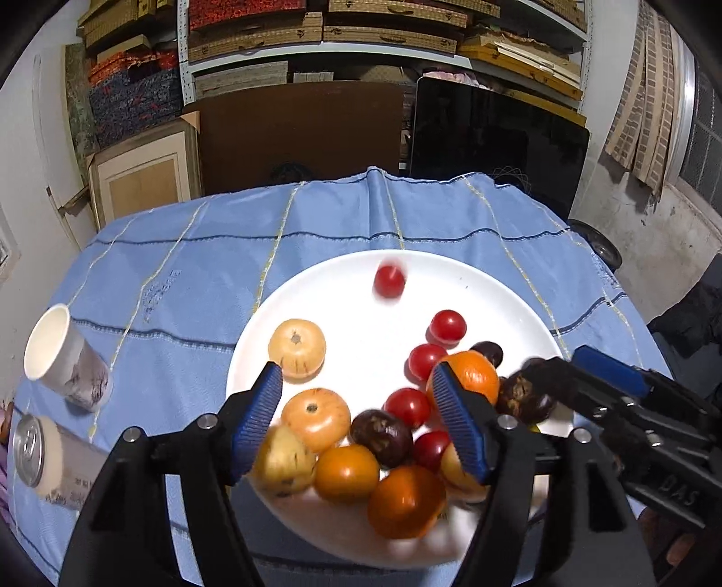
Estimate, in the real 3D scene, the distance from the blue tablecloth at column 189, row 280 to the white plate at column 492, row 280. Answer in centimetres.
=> Just about 32 cm.
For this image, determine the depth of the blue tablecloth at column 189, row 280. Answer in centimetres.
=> I'd say 28 cm.
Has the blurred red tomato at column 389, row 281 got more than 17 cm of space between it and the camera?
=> yes
